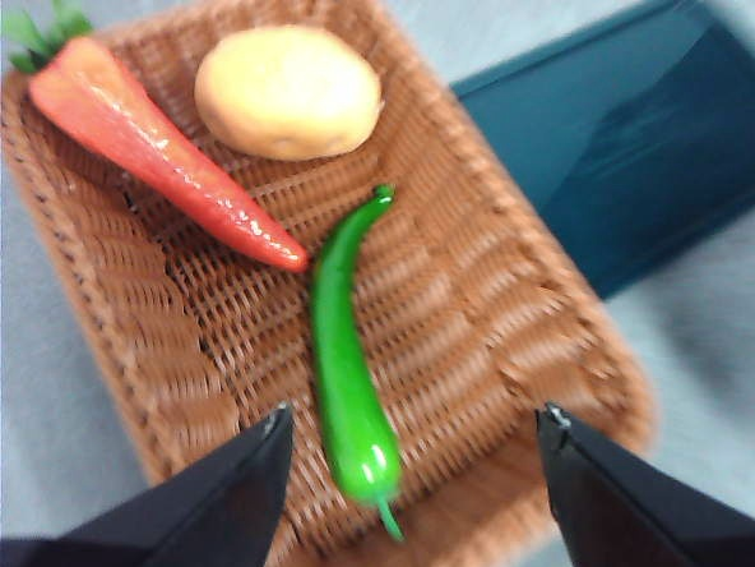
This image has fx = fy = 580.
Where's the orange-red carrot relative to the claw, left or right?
left
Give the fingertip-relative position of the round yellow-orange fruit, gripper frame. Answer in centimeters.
6.0 centimetres left, 7.2 centimetres up, 17.6 centimetres forward
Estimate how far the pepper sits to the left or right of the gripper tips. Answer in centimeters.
3.2 centimetres left
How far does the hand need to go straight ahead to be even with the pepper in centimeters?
12.2 centimetres
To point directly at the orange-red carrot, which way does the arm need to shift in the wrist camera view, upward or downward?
up
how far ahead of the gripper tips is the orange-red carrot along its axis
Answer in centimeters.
15.4 centimetres
